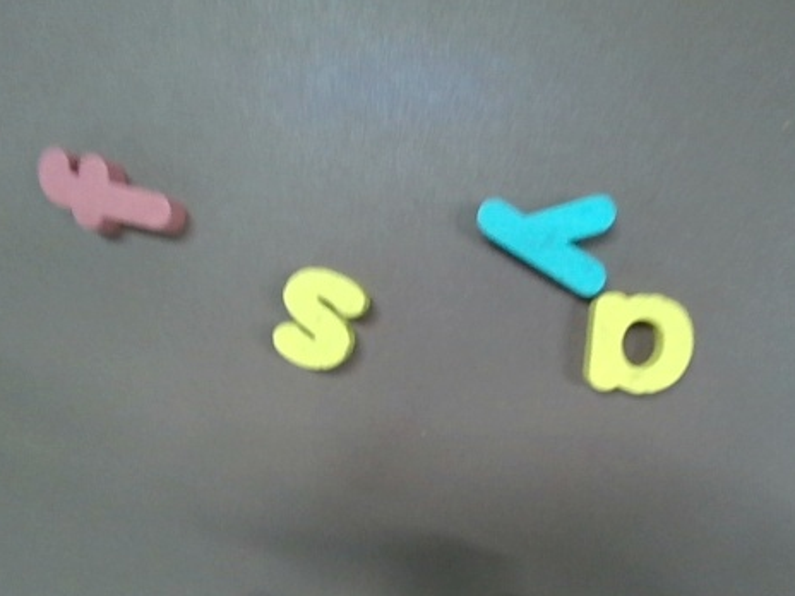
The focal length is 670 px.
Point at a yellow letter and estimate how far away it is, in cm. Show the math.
Location: (615, 312)
Edge pixels: (588, 339), (691, 349)
Size in pixels = sqrt((691 - 588)**2 + (349 - 339)**2) = 103 px
True size ~ 2.6 cm
Distance = focal length * true size / size in pixels = 670 * 2.6 / 103 = 16.9 cm
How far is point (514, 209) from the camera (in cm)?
16.0
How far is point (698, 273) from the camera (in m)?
0.17
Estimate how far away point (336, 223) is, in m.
0.17
